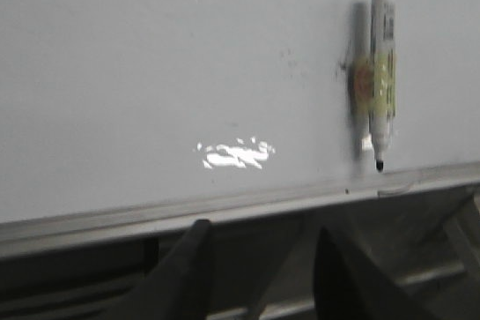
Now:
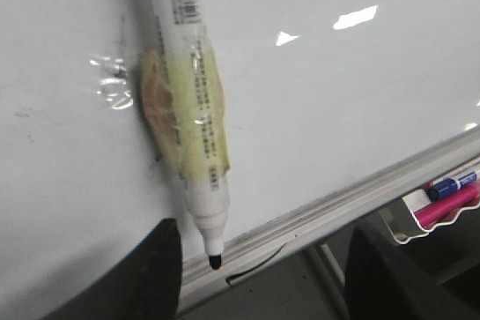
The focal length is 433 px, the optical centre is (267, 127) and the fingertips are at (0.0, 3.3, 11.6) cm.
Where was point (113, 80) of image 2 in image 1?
[340, 69]
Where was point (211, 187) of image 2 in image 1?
[386, 119]
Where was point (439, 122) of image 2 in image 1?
out of view
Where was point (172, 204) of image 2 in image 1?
[354, 139]
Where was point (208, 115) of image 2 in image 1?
[390, 84]
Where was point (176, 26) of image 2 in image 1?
[383, 41]
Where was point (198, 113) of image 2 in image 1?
[386, 82]
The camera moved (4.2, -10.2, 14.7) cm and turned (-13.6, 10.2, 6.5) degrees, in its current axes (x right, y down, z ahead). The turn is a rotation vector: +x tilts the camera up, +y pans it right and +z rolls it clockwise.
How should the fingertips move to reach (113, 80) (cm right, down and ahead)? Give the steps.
In image 1: (340, 69)
Lens distortion: small
Corrected for the turn = (340, 69) rotated by (13.6, -10.2, -6.5) degrees = (251, -44)
Parallax in x = 251 − 113 = 138 px
Pixels from centre = 251 − 267 = -16 px
Depth = (focal length × move right − pixels from centre × move ahead) ÷ parallax = (433 × 4.2 − (-16) × 14.7) ÷ 138 = (1818.6 − (-235.2)) ÷ 138 = 2053.8 ÷ 138 = 14.9 cm
Right of the camera = (x − centre x) × depth ÷ focal length = (113 − 267) × 14.9 ÷ 433 = -5.3 cm
Down from the camera = (y − centre y) × depth ÷ focal length = (80 − 127) × 14.9 ÷ 433 = -1.6 cm
From the fingertips = (right, down, depth) − fingertips = (-5.3, -1.6, 14.9) − (0.0, 3.3, 11.6) = (-5.3, -4.9, 3.3) cm
Between the fingers? no
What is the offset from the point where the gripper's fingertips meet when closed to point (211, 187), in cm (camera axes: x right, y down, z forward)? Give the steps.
In image 1: (386, 119)
Lens distortion: small
Corrected for the turn = (386, 119) rotated by (13.6, -10.2, -6.5) degrees = (301, 6)
Parallax in y = 6 − 187 = -181 px
Pixels from centre = 6 − 127 = -121 px
Depth = (focal length × move down − pixels from centre × move ahead) ÷ parallax = (433 × (-10.2) − (-121) × 14.7) ÷ (-181) = (-4416.6 − (-1778.7)) ÷ (-181) = -2637.9 ÷ (-181) = 14.6 cm
Right of the camera = (x − centre x) × depth ÷ focal length = (211 − 267) × 14.6 ÷ 433 = -1.9 cm
Down from the camera = (y − centre y) × depth ÷ focal length = (187 − 127) × 14.6 ÷ 433 = 2.0 cm
From the fingertips = (right, down, depth) − fingertips = (-1.9, 2.0, 14.6) − (0.0, 3.3, 11.6) = (-1.9, -1.3, 3.0) cm
Between the fingers? no
